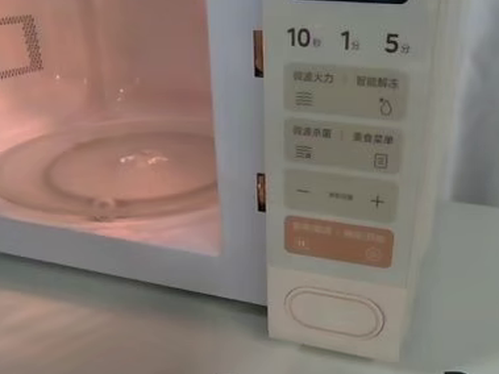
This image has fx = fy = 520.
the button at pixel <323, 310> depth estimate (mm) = 298
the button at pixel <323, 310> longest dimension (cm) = 6
